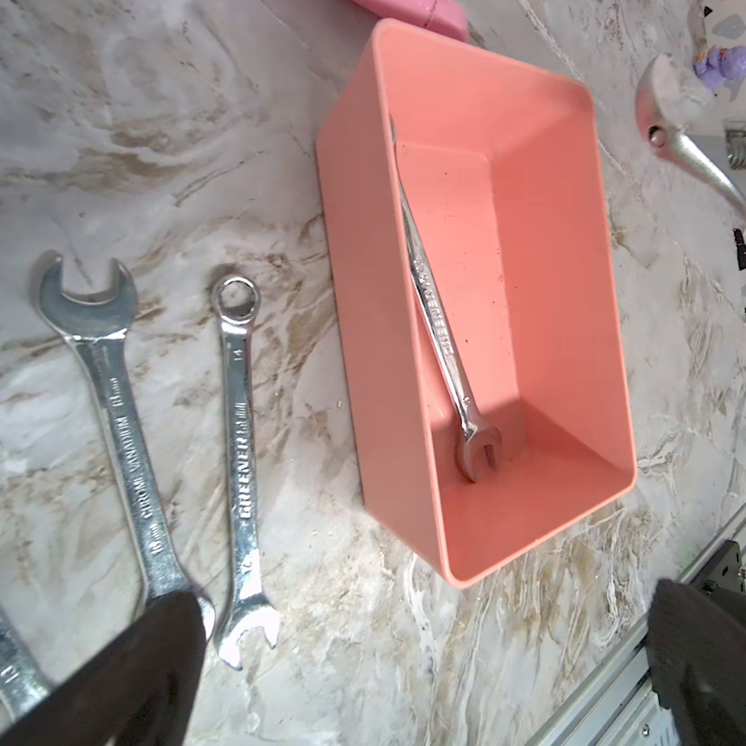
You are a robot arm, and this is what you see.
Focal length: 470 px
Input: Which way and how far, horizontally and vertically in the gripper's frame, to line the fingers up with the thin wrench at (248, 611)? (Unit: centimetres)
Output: Move the gripper 8.7 centimetres left and 12.3 centimetres down.
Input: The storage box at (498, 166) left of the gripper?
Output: no
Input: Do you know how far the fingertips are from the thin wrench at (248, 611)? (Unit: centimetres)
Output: 17.4 centimetres.
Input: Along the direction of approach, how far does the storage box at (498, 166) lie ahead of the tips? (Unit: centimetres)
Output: Close to 28.9 centimetres.
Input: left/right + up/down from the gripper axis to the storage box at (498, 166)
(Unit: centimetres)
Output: To line the gripper up with the storage box at (498, 166) in its own frame, it should move 5.0 centimetres right and 4.4 centimetres up.
